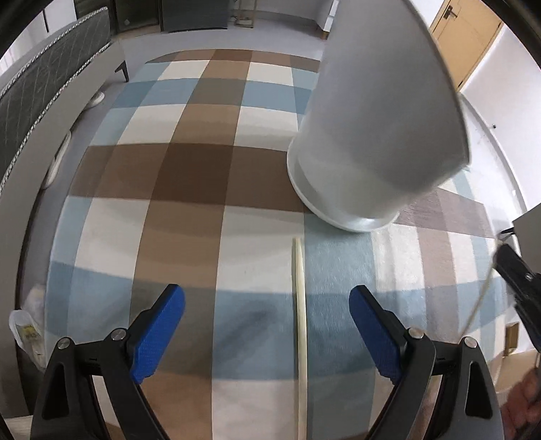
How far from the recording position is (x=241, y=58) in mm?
280

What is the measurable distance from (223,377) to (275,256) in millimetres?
96

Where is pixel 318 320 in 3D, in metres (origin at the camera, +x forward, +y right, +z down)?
(0.145, 0.035, 0.072)

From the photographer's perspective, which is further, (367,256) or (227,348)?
(367,256)

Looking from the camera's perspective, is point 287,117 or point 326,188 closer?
point 326,188

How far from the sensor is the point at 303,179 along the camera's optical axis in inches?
6.15

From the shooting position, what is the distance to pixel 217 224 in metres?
0.164

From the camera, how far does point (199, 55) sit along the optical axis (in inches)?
10.81

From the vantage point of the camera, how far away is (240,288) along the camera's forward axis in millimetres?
147

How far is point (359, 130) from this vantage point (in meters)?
0.093

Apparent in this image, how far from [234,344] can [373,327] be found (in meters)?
0.093

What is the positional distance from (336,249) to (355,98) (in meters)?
0.119

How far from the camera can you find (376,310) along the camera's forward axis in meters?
0.086

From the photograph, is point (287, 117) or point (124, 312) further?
point (287, 117)

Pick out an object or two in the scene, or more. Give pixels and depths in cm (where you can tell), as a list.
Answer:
- padded grey bench (23,104)
- white utensil holder (374,129): 8.6 cm
- checked cloth (181,215): 16.2 cm

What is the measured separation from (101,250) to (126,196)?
0.169 ft

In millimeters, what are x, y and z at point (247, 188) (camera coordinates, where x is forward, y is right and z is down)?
(181, -19, -26)

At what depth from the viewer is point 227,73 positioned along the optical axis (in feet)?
0.836
